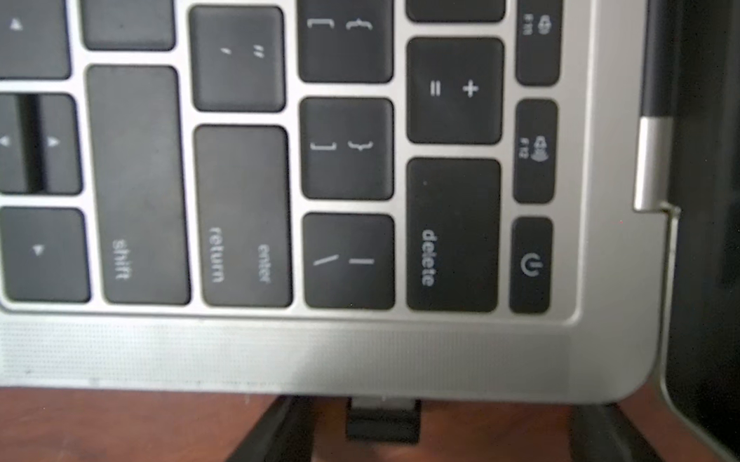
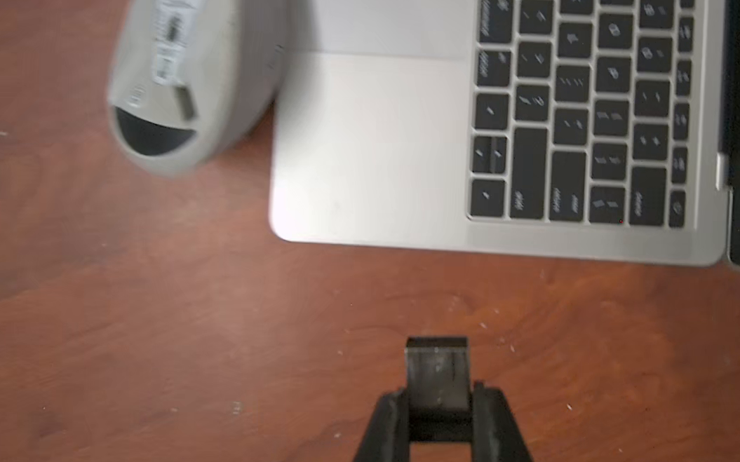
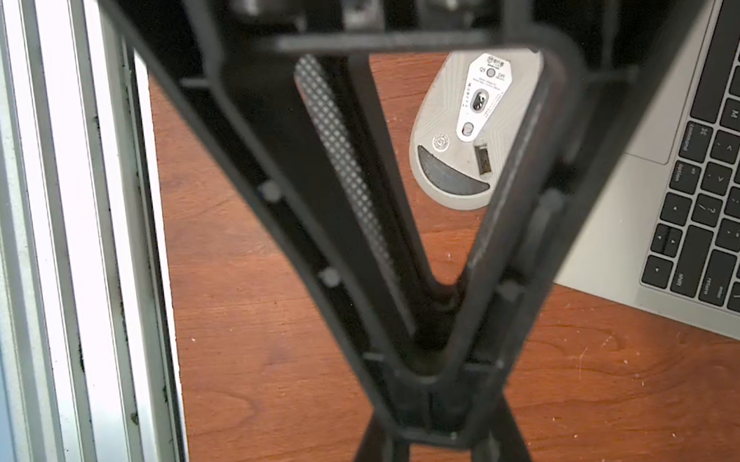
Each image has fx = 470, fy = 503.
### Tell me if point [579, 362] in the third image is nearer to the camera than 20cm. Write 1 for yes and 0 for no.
0

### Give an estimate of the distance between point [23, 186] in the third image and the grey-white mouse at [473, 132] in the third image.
That's roughly 27.9cm.

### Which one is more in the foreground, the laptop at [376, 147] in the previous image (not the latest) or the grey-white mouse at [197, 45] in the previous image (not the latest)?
The grey-white mouse is closer.

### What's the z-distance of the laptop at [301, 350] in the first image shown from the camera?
About 8.8cm.

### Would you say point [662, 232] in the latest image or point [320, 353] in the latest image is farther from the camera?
The more distant is point [320, 353] in the latest image.

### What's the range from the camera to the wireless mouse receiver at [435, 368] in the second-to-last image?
About 9.0cm.

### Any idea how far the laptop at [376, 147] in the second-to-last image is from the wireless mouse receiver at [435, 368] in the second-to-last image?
Looks like 14.7cm.

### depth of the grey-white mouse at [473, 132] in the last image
Its depth is about 27.7cm.

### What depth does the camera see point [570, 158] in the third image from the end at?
I'd say 7.1cm.

